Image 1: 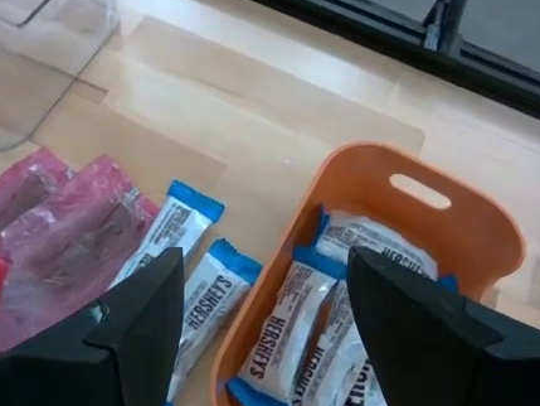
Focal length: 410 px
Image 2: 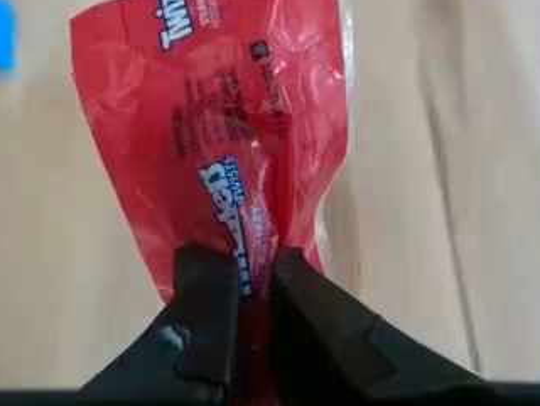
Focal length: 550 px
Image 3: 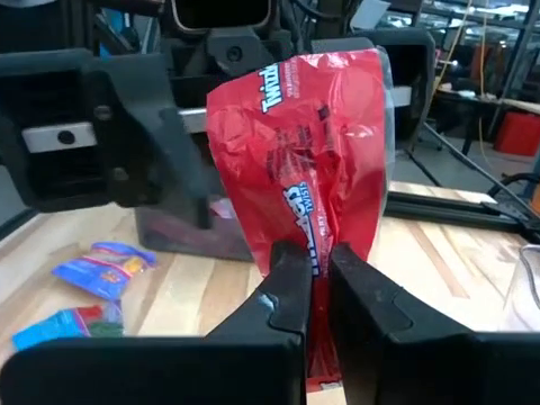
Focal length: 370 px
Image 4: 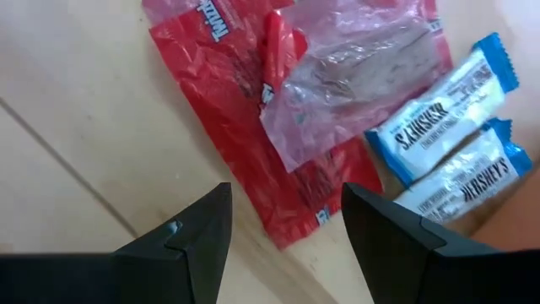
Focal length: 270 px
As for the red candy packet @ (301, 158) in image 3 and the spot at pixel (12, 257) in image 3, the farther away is the spot at pixel (12, 257) in image 3.
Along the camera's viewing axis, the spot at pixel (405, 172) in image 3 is 372.9 centimeters out.
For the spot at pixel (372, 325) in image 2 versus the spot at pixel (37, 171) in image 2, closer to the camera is the spot at pixel (372, 325) in image 2.
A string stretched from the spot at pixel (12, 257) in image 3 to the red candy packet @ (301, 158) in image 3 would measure 40.2 centimeters.
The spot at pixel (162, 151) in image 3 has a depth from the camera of 10.4 centimeters.
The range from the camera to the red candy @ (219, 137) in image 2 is 10.5 centimeters.
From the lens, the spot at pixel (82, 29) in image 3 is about 50.5 centimeters away.
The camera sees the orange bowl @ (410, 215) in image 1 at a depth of 23.5 centimeters.
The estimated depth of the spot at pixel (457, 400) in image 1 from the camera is 6.7 centimeters.
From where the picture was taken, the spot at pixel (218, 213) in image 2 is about 10.4 centimeters away.
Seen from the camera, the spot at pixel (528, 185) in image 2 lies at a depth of 21.3 centimeters.
